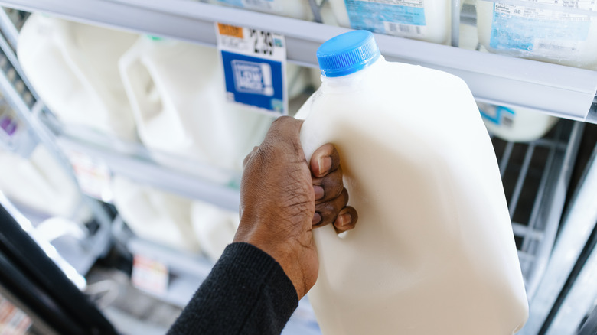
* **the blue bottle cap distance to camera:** 502 millimeters
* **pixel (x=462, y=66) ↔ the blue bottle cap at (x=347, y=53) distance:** 99 millimeters
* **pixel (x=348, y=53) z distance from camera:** 502 millimeters
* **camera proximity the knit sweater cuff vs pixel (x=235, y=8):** the knit sweater cuff
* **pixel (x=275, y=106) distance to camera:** 708 millimeters
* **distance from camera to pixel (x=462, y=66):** 544 millimeters
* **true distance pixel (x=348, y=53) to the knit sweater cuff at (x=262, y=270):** 168 millimeters
